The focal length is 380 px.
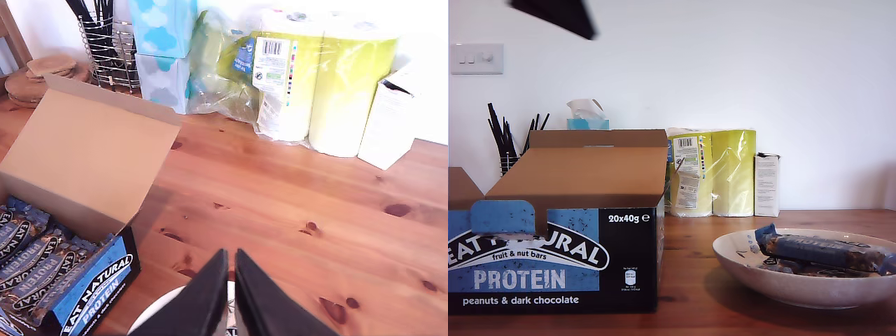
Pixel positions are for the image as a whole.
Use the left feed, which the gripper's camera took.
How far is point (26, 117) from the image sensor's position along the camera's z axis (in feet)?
2.69

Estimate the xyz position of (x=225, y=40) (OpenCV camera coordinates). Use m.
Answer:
(0.004, -0.244, 0.737)

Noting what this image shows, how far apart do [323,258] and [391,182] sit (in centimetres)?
21.6

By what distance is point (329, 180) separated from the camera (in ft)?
2.10

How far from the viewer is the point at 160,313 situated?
8.7 centimetres

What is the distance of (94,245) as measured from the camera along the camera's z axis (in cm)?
51.1

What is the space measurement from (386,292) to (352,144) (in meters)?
0.29

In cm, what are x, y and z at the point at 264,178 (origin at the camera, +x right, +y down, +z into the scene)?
(7.0, 1.8, 64.9)

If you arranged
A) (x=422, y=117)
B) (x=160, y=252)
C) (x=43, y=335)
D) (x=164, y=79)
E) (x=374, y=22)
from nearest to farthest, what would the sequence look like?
(x=43, y=335)
(x=160, y=252)
(x=374, y=22)
(x=422, y=117)
(x=164, y=79)

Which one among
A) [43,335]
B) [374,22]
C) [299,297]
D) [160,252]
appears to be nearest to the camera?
[43,335]

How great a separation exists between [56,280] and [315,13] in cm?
57.4

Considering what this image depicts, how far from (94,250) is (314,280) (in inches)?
11.52

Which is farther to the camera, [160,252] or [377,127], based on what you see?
[377,127]

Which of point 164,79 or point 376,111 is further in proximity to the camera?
point 164,79

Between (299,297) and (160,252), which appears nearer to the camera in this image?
(299,297)

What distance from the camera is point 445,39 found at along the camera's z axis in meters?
0.61

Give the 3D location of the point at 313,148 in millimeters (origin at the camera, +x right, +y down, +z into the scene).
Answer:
(168, -35, 715)

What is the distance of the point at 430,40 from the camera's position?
2.036 feet

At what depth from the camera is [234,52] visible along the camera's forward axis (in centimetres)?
71.5

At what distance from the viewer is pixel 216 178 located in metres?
0.65

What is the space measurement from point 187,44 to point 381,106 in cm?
38.1

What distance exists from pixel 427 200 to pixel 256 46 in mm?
369

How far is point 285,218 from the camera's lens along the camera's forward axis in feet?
1.88
